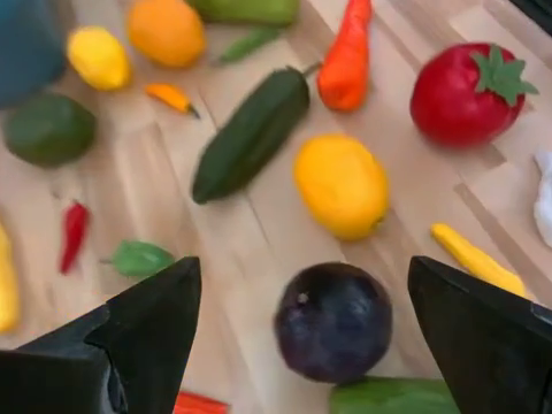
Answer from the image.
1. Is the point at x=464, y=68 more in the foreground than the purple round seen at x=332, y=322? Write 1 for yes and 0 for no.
0
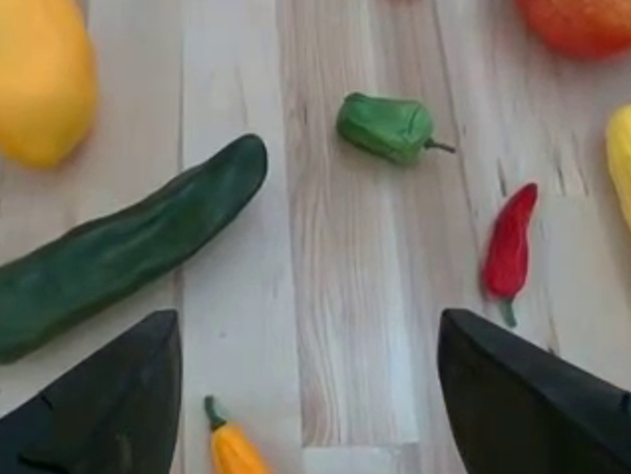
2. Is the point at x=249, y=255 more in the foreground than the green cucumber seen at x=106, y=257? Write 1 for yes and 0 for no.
0
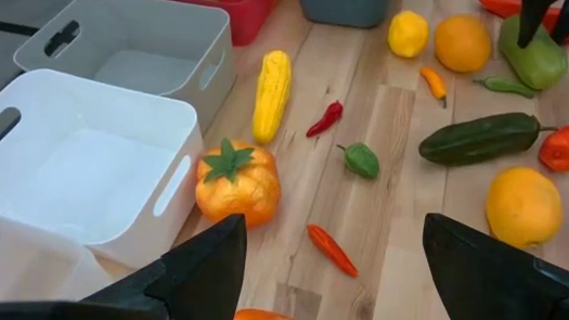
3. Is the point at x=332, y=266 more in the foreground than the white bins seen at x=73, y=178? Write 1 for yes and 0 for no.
1
